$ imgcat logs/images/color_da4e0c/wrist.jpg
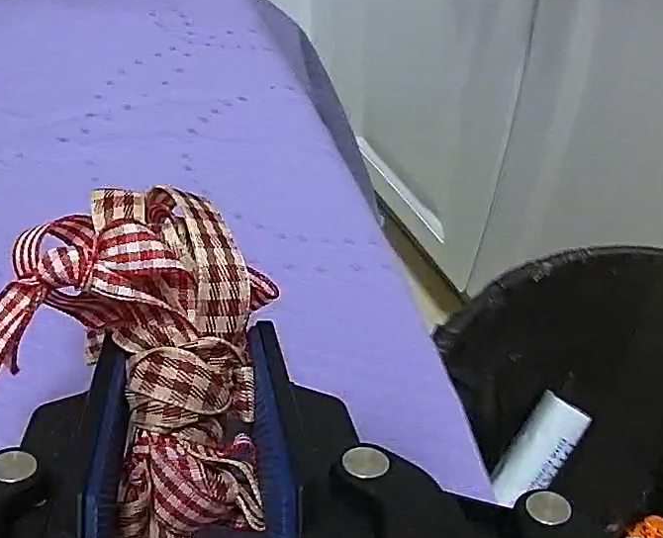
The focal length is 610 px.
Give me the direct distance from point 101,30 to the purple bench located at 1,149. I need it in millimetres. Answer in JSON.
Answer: {"result_mm": 92}
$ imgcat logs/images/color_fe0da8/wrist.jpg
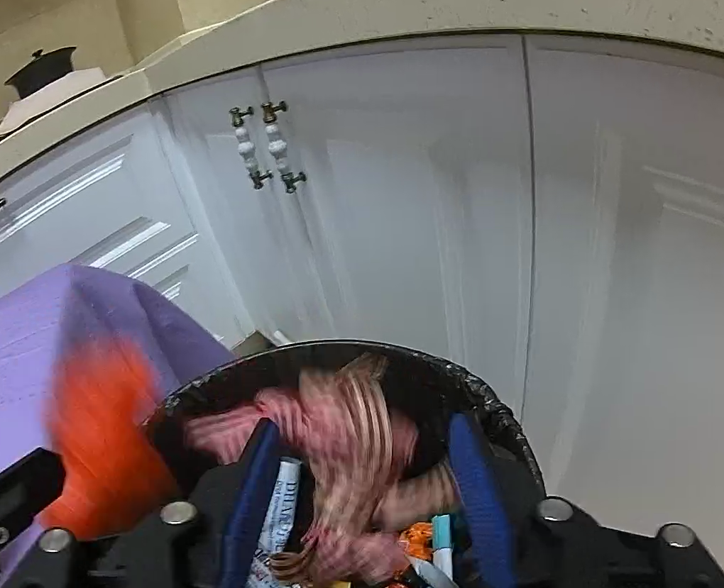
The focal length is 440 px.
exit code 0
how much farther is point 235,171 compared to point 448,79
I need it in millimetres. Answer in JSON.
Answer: {"result_mm": 365}
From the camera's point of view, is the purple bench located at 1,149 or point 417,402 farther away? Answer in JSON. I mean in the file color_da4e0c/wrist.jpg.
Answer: {"result": "purple bench located at 1,149"}
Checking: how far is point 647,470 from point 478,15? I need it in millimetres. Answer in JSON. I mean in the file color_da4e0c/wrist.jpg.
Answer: {"result_mm": 435}
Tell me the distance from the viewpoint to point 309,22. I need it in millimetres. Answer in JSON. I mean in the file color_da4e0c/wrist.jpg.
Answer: {"result_mm": 868}
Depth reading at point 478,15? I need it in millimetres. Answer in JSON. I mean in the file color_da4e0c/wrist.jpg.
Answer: {"result_mm": 554}
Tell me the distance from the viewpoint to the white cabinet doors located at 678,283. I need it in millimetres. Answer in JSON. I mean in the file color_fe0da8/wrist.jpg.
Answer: {"result_mm": 233}
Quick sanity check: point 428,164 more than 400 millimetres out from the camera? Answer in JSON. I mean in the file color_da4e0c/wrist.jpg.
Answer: {"result": true}
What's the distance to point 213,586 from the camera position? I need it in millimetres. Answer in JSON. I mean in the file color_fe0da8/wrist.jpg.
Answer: {"result_mm": 61}
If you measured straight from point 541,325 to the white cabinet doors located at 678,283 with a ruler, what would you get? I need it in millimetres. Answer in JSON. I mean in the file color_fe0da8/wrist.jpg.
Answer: {"result_mm": 142}
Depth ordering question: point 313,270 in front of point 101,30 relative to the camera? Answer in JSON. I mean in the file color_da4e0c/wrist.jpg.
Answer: {"result": true}
